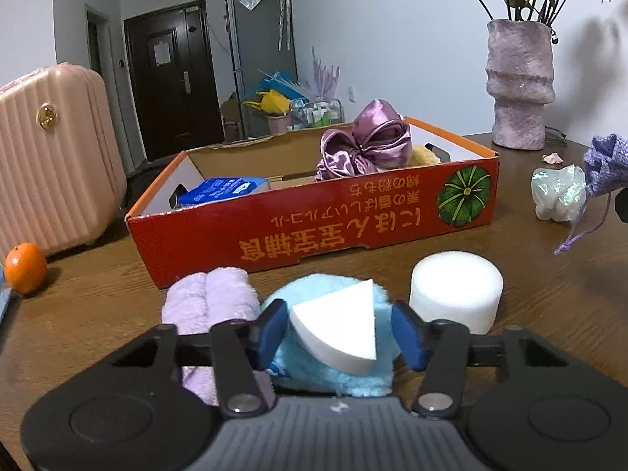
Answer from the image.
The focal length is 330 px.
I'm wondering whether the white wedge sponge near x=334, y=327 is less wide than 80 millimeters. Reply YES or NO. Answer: YES.
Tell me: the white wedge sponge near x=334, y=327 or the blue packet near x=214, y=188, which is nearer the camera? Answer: The white wedge sponge.
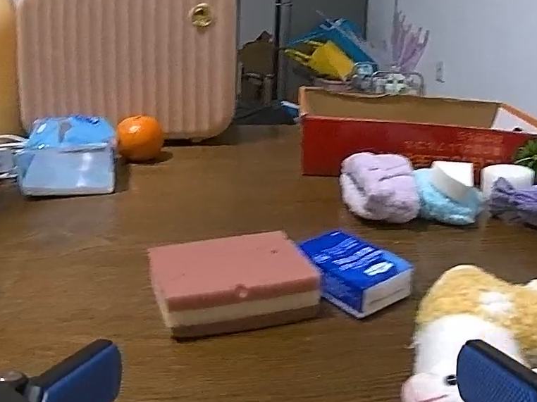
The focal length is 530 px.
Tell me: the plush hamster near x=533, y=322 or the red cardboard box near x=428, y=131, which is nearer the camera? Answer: The plush hamster.
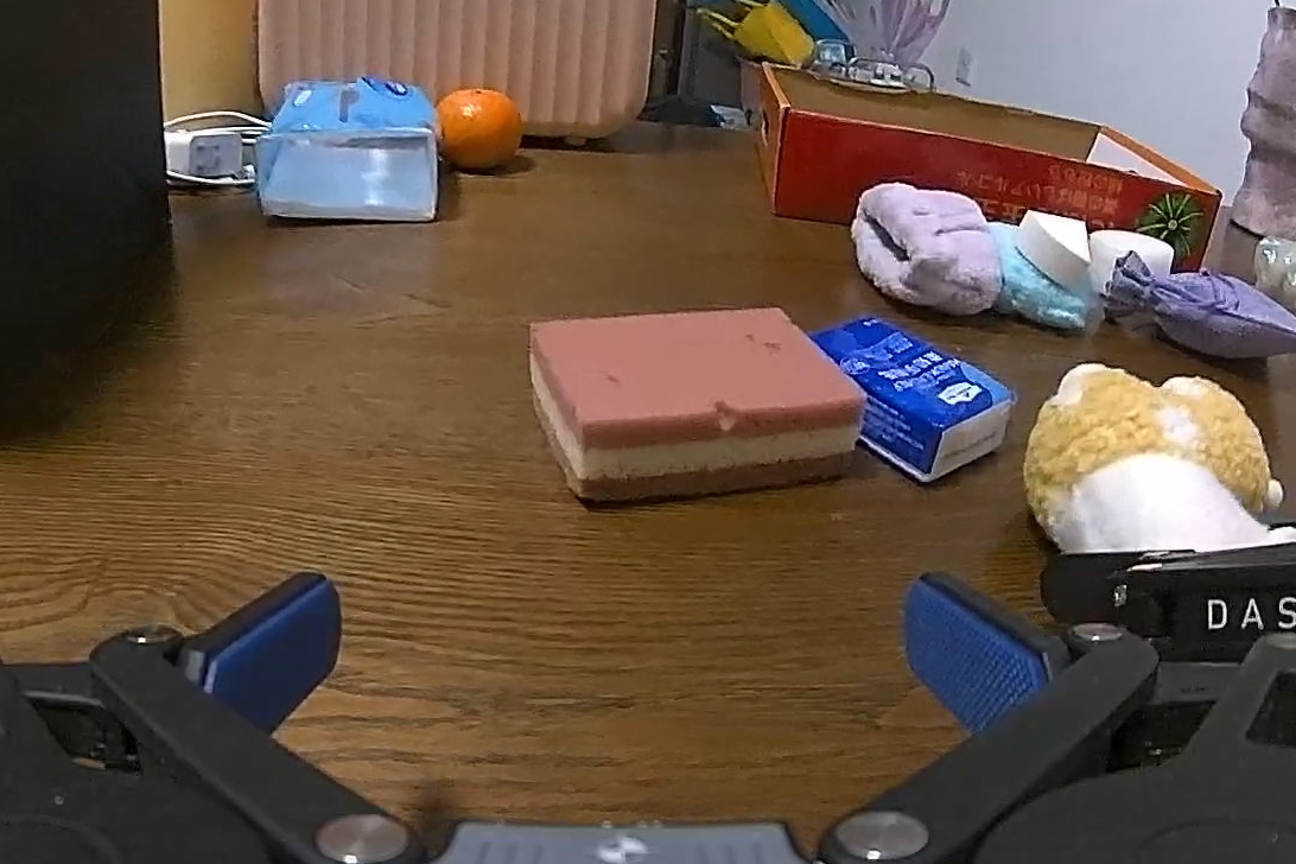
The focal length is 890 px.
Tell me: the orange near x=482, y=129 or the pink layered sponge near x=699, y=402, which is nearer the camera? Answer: The pink layered sponge.
